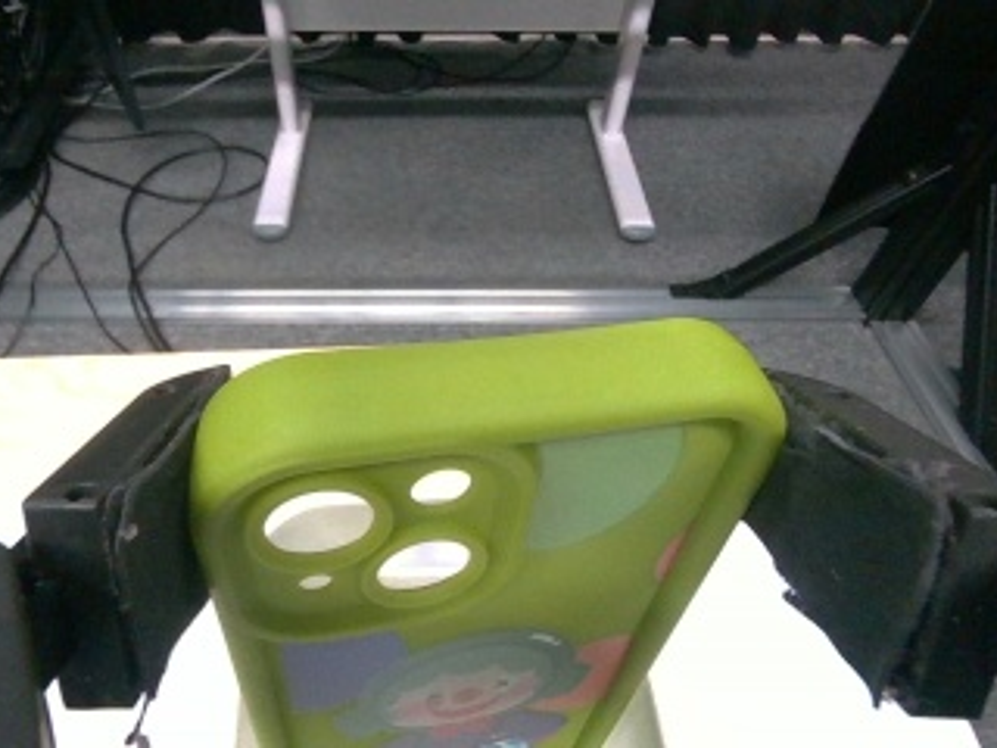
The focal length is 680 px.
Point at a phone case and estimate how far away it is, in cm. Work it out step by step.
Location: (468, 500)
Edges: (207, 572), (734, 523)
Size in pixels = √((734 - 207)² + (572 - 523)²) = 529 px
True size ≈ 6.8 cm
Distance from the camera = focal length × true size / size in pixels = 680 × 6.8 / 529 = 8.7 cm
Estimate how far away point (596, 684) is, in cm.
13.2
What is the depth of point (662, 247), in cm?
138.7
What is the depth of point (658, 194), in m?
1.485
